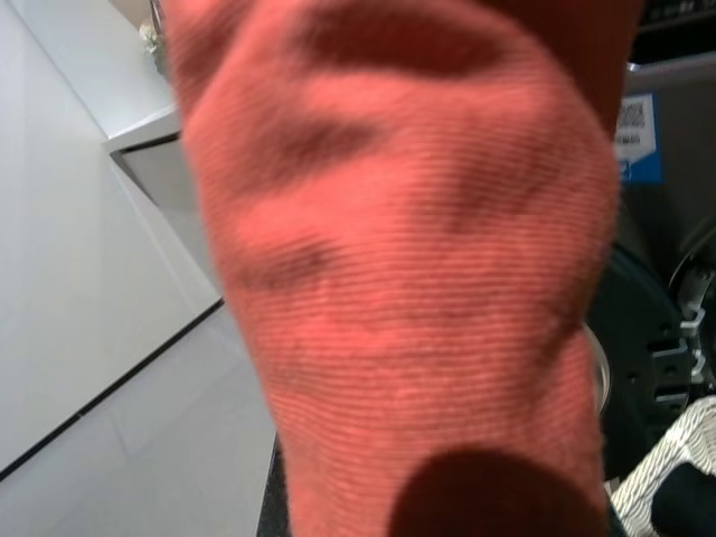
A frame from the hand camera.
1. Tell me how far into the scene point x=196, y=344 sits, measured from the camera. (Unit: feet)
5.8 feet
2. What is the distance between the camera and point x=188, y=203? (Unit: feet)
4.3 feet
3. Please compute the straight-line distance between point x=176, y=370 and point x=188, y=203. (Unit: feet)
2.3 feet
